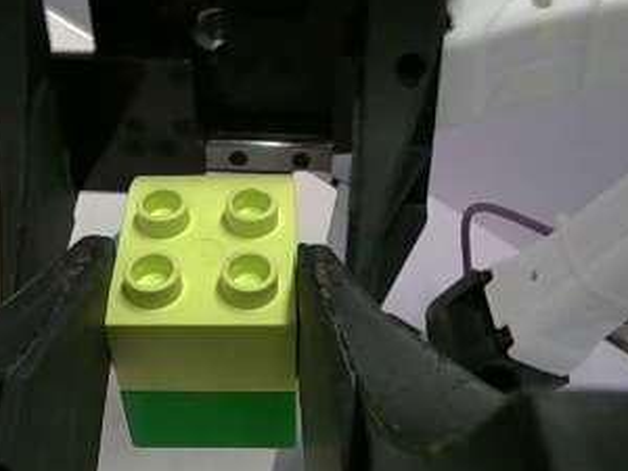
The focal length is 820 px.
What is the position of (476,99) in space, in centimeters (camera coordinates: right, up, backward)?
(6.7, 5.7, -34.6)

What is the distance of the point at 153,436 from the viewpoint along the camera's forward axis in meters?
0.157

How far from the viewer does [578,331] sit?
0.493m

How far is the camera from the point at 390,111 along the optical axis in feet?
0.673

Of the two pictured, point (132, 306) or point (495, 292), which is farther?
point (495, 292)

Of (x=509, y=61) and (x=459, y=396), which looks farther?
(x=509, y=61)

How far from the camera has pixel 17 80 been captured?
0.675 ft

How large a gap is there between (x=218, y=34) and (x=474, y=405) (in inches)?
7.27

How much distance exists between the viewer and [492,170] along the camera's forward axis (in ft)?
2.689

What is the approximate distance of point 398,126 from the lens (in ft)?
0.674

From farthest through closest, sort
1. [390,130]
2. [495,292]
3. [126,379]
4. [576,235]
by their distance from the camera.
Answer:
[495,292] > [576,235] > [390,130] > [126,379]

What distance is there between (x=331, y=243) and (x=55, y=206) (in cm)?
50.1

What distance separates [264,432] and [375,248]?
0.207 ft

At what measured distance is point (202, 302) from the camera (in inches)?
5.32

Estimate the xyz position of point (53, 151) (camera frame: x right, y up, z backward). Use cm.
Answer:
(-7.4, 2.4, -22.6)

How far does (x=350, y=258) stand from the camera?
206 mm

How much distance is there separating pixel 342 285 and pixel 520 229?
2.504 ft

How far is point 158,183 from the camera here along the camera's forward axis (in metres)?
0.154

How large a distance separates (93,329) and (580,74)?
27.9 centimetres

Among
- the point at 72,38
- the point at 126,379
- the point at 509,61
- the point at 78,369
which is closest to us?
the point at 78,369

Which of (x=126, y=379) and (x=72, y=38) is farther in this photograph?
(x=72, y=38)

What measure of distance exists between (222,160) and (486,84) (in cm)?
13.5

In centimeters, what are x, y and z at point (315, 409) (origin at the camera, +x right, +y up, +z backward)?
(0.0, -2.4, -11.7)
